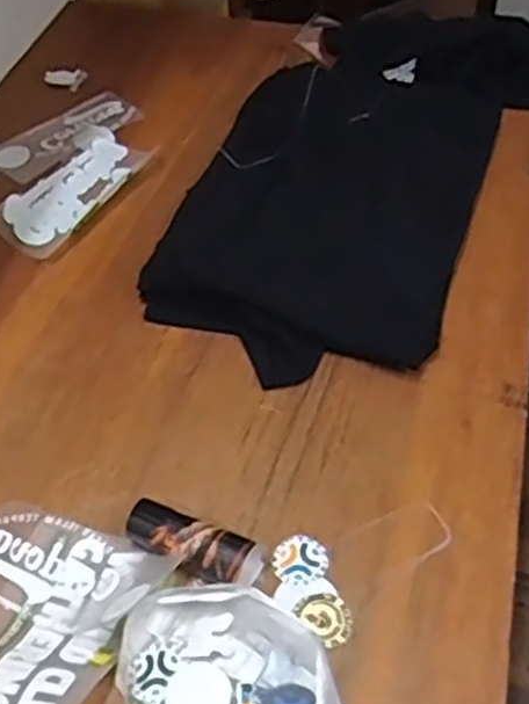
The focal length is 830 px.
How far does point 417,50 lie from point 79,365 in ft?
2.527

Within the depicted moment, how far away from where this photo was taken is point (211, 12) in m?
1.550

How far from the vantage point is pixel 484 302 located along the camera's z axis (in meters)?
1.072

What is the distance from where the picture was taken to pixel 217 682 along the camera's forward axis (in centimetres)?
75.5

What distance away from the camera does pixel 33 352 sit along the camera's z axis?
1.027 m

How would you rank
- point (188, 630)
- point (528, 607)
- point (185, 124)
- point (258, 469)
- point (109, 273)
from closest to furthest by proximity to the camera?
1. point (188, 630)
2. point (258, 469)
3. point (109, 273)
4. point (185, 124)
5. point (528, 607)

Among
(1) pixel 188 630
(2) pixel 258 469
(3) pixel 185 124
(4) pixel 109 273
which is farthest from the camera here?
(3) pixel 185 124

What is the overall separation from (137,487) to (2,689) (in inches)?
9.74

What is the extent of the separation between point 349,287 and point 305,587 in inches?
15.66

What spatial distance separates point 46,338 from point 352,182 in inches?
18.93

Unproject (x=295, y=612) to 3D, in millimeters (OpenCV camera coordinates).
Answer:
(30, 255, 809)

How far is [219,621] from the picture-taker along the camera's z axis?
0.783 m

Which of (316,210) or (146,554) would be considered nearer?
(146,554)

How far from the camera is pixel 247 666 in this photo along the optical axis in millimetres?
762

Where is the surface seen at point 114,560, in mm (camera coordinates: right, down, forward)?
(-153, 214, 851)

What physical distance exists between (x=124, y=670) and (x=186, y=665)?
0.184ft

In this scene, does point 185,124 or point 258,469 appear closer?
point 258,469

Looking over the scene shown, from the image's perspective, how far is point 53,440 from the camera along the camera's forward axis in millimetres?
941

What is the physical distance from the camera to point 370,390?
98.6 centimetres

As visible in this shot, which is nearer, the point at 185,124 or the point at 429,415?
the point at 429,415

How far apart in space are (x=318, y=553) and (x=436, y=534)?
12.6 centimetres

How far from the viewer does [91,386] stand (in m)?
0.990

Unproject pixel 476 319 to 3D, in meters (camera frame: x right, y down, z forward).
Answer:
(0.269, -0.041, 1.055)
